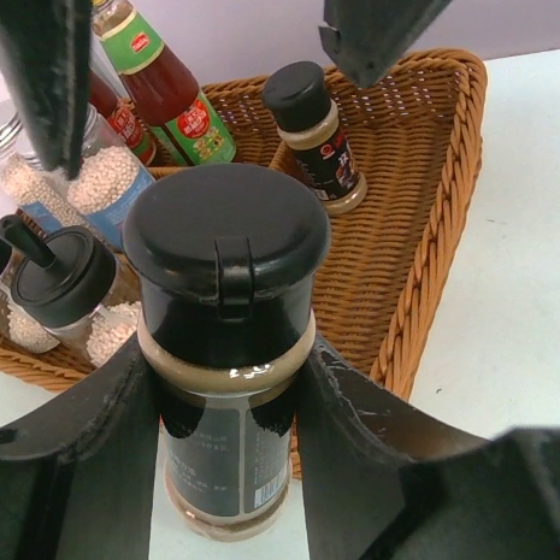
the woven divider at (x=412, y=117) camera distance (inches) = 15.3
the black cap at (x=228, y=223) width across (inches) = 1.3
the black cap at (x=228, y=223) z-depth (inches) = 3.8
